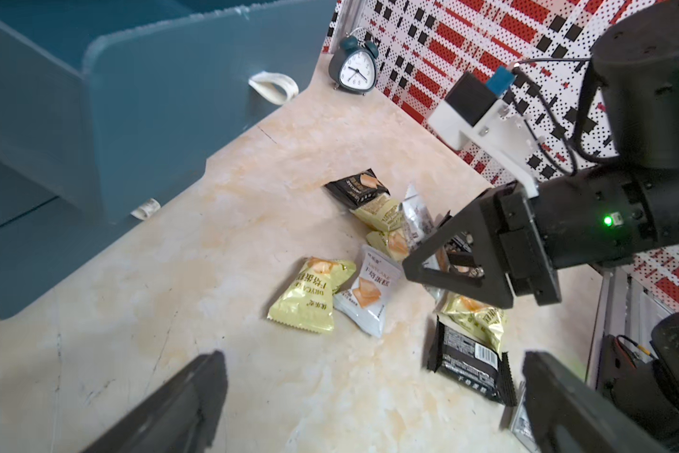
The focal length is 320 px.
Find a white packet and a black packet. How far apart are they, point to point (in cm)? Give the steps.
White packet: at (362, 301), depth ≈ 30.2 cm
Black packet: at (459, 356), depth ≈ 30.7 cm
Offset in the image plane ≈ 10.7 cm
Depth offset = 30.7 − 30.2 = 0.5 cm
Total distance = √(offset in the image plane² + depth offset²) = √(10.7² + 0.5²) = 10.7 cm
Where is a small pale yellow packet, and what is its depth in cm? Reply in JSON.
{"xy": [301, 309], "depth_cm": 27.3}
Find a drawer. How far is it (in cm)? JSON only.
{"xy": [117, 53], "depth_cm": 8.9}
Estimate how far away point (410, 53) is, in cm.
73.6
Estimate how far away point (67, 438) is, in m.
0.183
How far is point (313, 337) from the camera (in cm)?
28.0
